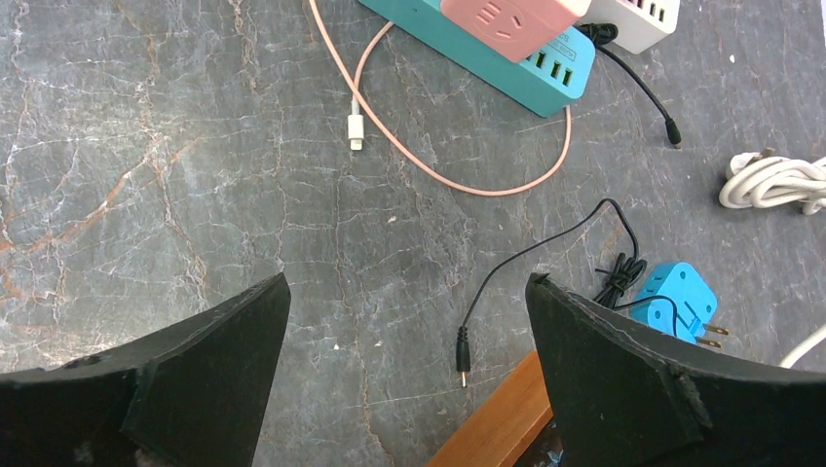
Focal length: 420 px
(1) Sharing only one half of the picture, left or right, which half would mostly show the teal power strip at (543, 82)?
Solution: Right
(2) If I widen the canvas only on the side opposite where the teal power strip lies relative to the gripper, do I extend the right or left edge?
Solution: Left
